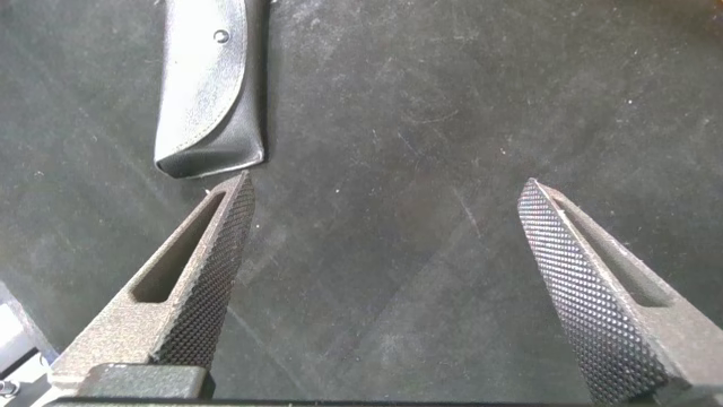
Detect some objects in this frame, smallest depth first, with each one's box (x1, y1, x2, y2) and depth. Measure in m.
silver metal object: [519, 180, 723, 404]; 0.068 m
silver metal object: [155, 0, 268, 177]; 0.242 m

